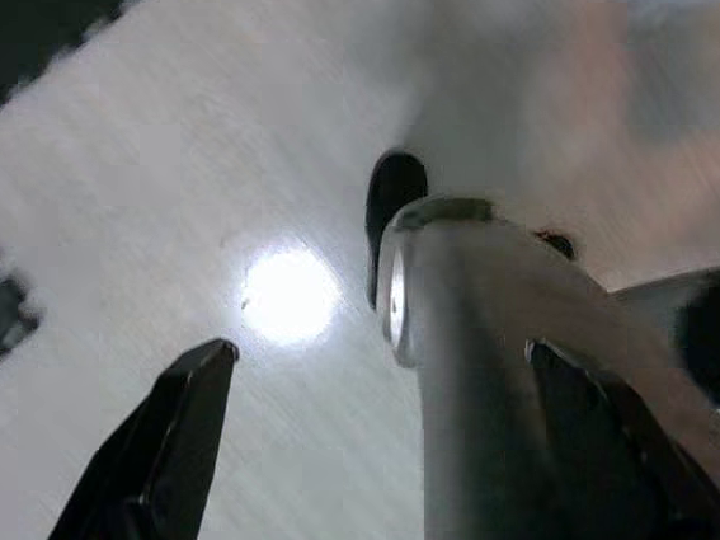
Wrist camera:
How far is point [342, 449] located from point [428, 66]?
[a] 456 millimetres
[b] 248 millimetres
a
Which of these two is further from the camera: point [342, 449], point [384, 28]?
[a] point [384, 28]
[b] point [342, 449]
b
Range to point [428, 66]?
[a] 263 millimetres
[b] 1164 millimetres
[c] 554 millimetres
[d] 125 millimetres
c
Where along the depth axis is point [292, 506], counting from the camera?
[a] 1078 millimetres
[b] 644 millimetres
b
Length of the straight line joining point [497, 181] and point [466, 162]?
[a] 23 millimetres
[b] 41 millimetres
b
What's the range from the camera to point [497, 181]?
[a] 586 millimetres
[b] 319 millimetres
a
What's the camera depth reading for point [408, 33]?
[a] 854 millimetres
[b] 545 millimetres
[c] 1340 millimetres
b
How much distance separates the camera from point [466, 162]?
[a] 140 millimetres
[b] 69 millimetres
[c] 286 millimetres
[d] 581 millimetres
d
